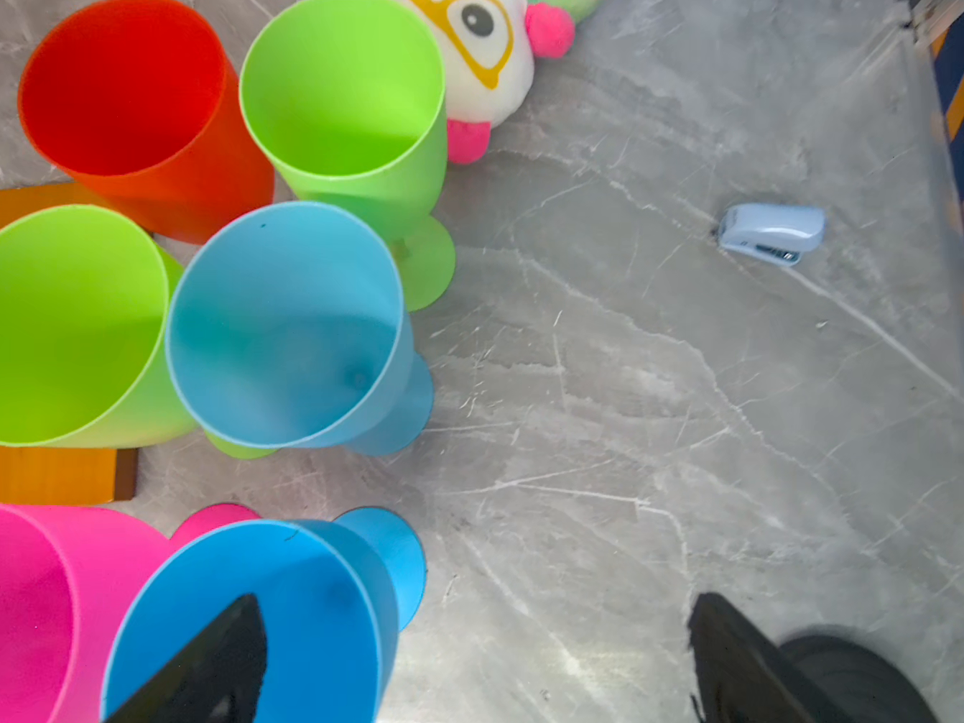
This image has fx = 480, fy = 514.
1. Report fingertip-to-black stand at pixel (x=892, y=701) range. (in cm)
about 32.0 cm
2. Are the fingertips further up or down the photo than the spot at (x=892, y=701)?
up
